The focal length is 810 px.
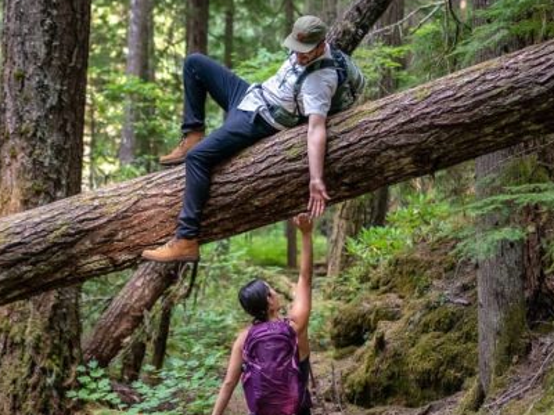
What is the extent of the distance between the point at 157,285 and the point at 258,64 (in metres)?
2.70

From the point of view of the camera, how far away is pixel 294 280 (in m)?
14.3

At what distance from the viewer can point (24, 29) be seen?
7.40 metres

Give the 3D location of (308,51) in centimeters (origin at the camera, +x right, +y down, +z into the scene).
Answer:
(22, -106, 559)

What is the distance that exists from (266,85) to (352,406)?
4872 millimetres

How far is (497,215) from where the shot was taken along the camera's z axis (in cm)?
682

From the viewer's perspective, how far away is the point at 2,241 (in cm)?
618

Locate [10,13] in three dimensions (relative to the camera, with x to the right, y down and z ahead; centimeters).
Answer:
(-234, -171, 749)

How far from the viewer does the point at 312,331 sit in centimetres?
1222

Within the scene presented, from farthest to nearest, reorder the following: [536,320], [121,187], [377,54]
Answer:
[377,54]
[536,320]
[121,187]

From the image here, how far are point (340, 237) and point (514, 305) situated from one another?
713cm

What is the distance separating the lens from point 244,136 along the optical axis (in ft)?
19.1

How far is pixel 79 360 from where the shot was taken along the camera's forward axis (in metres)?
7.70

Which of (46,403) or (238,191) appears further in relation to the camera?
(46,403)

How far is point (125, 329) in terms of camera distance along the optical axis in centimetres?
854

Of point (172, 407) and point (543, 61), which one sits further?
point (172, 407)

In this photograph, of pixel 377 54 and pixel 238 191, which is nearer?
pixel 238 191

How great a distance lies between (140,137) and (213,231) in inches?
536

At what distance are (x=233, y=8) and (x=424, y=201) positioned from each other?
11.8m

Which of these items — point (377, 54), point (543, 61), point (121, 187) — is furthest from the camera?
point (377, 54)

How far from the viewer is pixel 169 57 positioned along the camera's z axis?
26056 mm

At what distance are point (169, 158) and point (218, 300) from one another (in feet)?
26.2

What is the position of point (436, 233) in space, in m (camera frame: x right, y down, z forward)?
(1.79, 0.29, 8.94)
